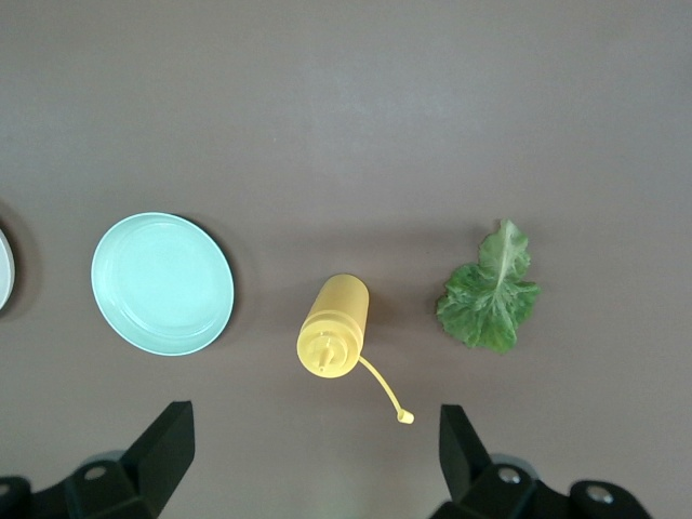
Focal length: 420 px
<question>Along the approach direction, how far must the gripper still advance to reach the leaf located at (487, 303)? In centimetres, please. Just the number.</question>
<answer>36.0</answer>
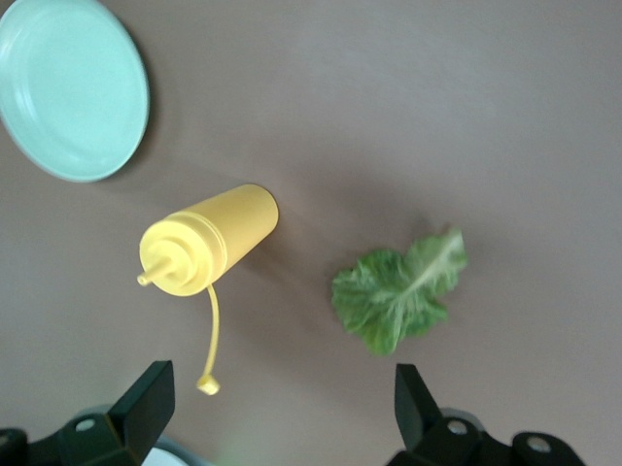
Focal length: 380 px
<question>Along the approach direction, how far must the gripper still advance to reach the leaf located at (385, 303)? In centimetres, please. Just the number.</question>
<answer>24.8</answer>
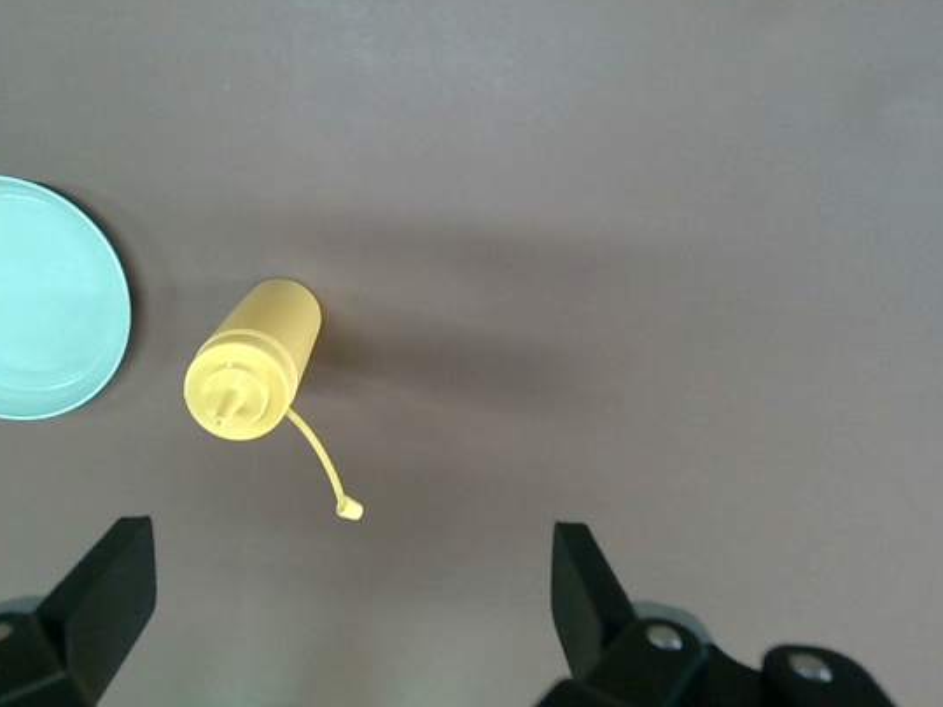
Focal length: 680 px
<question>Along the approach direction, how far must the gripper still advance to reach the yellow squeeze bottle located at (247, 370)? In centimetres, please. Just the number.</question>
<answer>22.2</answer>
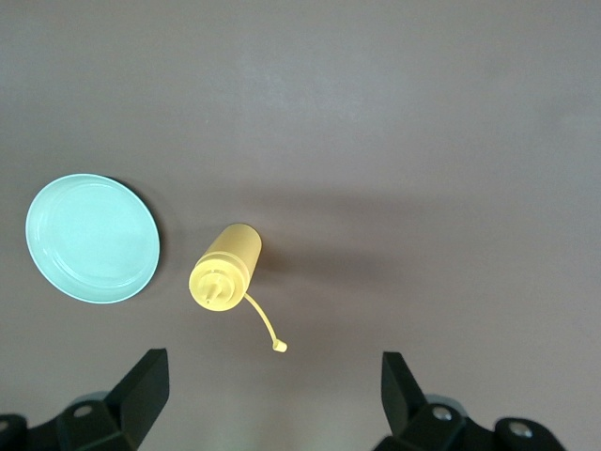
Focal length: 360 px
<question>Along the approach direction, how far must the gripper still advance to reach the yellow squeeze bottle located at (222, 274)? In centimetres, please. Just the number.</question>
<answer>21.9</answer>
